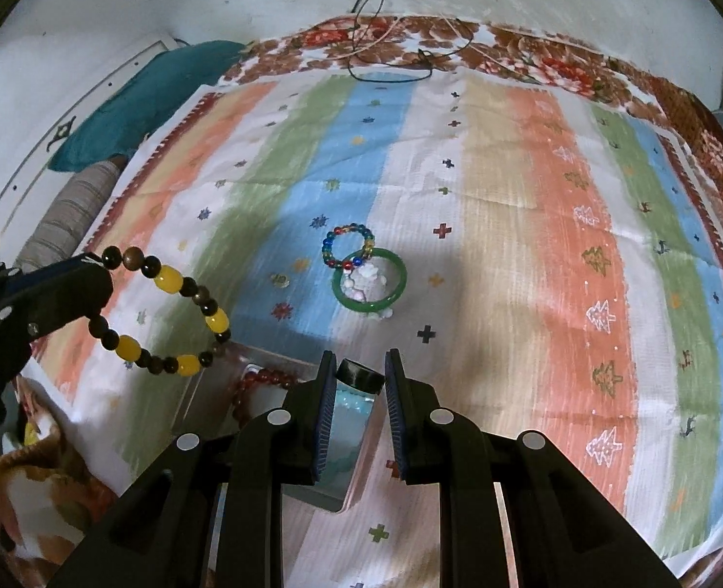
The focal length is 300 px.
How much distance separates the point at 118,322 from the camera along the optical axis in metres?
0.311

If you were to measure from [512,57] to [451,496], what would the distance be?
2.757ft

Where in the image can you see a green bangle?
(366, 306)

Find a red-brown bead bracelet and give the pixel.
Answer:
(264,380)

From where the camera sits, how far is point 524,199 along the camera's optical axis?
12.30 inches

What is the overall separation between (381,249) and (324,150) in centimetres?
21.3

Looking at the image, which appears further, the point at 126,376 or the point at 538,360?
the point at 126,376

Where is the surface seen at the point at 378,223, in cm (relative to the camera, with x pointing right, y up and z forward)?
(1.9, 7.8, 32.5)

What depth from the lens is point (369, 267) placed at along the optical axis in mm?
299

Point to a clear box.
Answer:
(351, 424)

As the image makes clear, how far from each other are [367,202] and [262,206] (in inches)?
5.53

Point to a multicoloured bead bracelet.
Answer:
(346,228)

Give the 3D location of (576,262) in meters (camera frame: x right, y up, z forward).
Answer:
(0.236, 0.034, 0.267)

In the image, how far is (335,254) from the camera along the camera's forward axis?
1.039ft

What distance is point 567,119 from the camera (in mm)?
395

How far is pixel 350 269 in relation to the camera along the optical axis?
29.8 centimetres

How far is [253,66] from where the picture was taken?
0.664m

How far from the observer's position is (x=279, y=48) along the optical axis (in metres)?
0.677

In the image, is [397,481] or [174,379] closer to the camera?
[397,481]

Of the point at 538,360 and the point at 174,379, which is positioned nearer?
the point at 538,360

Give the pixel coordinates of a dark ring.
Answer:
(361, 376)

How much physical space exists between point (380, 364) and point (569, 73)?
80.1 cm
